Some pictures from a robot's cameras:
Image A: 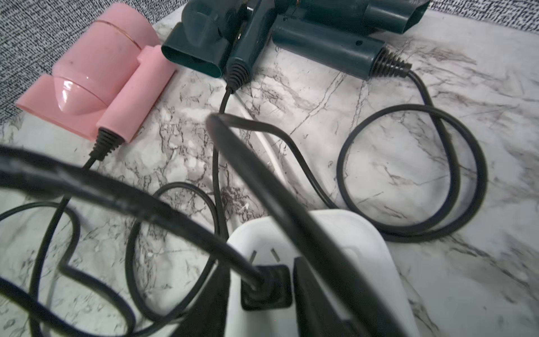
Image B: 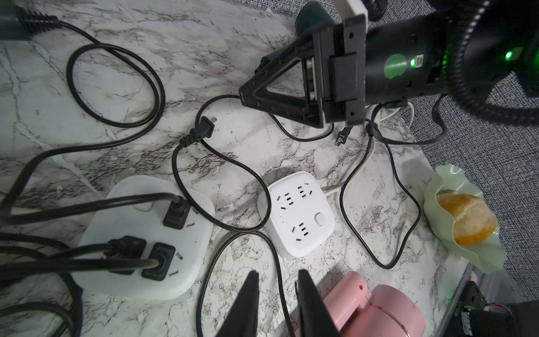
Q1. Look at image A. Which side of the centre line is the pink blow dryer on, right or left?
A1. left

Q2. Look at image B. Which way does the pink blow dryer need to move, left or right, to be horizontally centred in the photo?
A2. left

